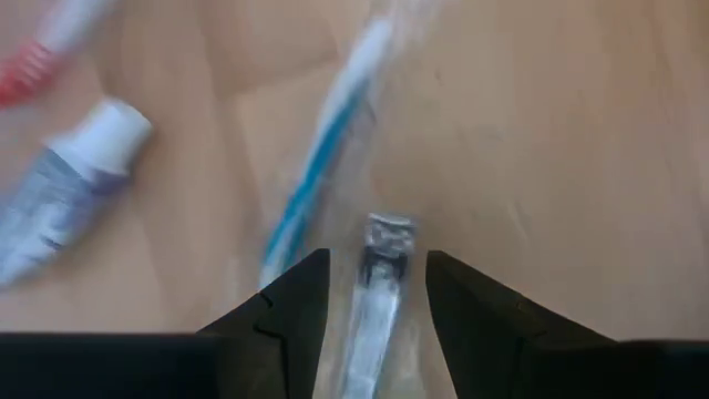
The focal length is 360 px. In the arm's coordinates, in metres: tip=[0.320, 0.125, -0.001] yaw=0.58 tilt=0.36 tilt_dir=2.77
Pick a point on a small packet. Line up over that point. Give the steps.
Small packet: at (377, 276)
Going straight down, the gripper lands at: (390, 253)
Offset right in the picture ≈ -0.005 m
Offset up in the picture ≈ -0.009 m
Picture right, in the arm's axes = (cos(yaw), sin(yaw)) = (cos(0.58), sin(0.58)) = (0.836, 0.548)
Picture up, in the arm's axes = (-sin(yaw), cos(yaw)) = (-0.548, 0.836)
Move = offset right · picture right + offset up · picture up = -0.005 · (0.836, 0.548) + (-0.009) · (-0.548, 0.836) = (0.001, -0.010) m
New position = tip + move = (0.320, 0.125) + (0.001, -0.010) = (0.321, 0.115) m
Length of the move = √(0.001² + (-0.010)²) = 0.010 m
Lined up before moving (within 0.02 m)? 0.010 < 0.02, so yes
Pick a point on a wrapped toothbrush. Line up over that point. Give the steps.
Wrapped toothbrush: at (321, 155)
Going straight down, the gripper lands at: (390, 253)
Offset right in the picture ≈ -0.024 m
Offset up in the picture ≈ 0.033 m
Picture right, in the arm's axes = (cos(yaw), sin(yaw)) = (cos(0.58), sin(0.58)) = (0.836, 0.548)
Picture up, in the arm's axes = (-sin(yaw), cos(yaw)) = (-0.548, 0.836)
Move = offset right · picture right + offset up · picture up = -0.024 · (0.836, 0.548) + 0.033 · (-0.548, 0.836) = (-0.038, 0.014) m
New position = tip + move = (0.320, 0.125) + (-0.038, 0.014) = (0.282, 0.139) m
Length of the move = √((-0.038)² + 0.014²) = 0.040 m
Lined up before moving (within 0.02 m)? 0.040 ≥ 0.02, so no
